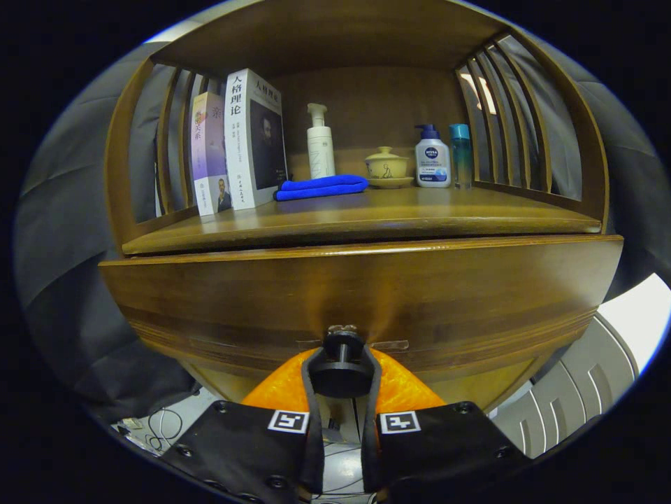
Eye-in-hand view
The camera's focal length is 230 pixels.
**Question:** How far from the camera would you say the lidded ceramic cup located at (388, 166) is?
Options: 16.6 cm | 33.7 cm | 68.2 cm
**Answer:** 33.7 cm

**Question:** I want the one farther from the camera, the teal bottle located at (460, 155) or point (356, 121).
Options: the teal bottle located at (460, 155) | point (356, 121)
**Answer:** point (356, 121)

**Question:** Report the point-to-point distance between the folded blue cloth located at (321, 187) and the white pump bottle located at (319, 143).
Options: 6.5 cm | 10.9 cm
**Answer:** 10.9 cm

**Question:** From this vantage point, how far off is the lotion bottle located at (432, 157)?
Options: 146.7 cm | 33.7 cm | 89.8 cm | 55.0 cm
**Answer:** 33.7 cm

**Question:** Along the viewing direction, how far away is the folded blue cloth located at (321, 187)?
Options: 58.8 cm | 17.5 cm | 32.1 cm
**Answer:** 32.1 cm

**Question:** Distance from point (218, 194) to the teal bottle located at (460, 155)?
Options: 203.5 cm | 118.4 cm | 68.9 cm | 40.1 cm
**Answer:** 40.1 cm

